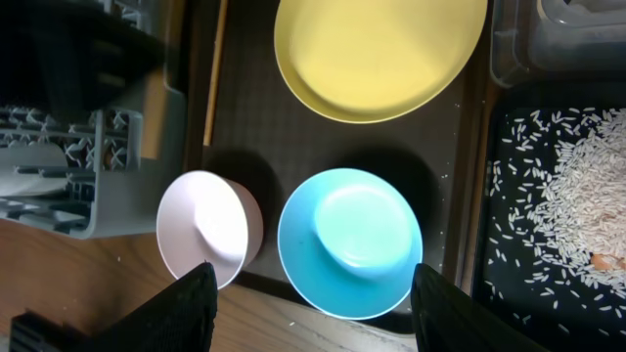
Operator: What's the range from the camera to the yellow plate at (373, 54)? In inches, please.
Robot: 11.3
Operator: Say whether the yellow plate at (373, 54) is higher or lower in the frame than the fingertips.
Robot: higher
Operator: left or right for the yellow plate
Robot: right
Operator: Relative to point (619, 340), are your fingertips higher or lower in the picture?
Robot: higher
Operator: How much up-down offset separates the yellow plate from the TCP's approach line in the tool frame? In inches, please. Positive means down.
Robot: -2.0
